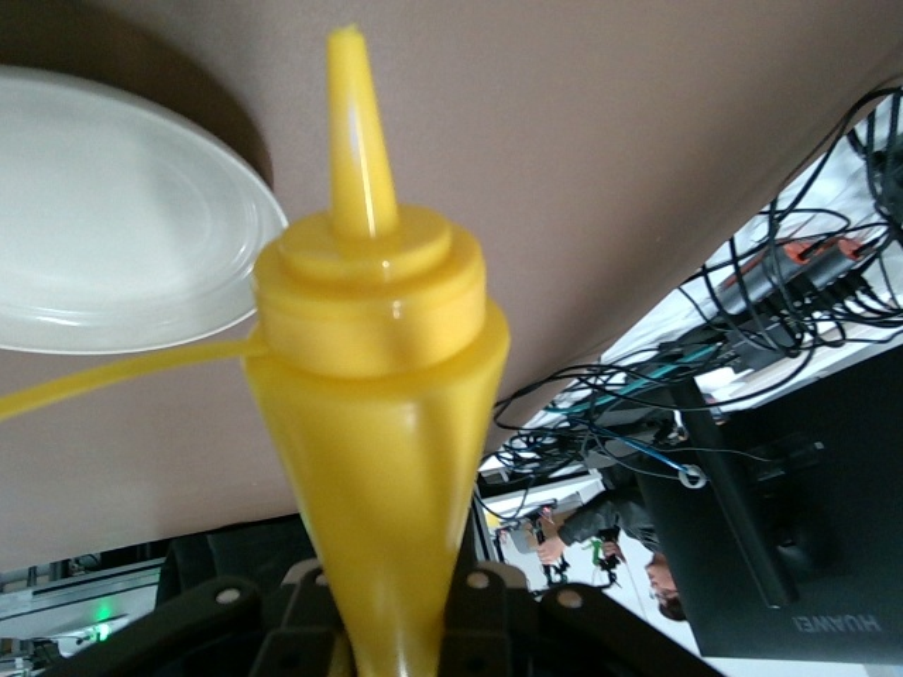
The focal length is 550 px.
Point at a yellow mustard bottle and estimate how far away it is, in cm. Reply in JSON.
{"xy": [374, 377], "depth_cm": 7.9}
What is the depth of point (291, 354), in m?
0.080
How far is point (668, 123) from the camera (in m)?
0.328
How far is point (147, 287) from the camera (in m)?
0.326
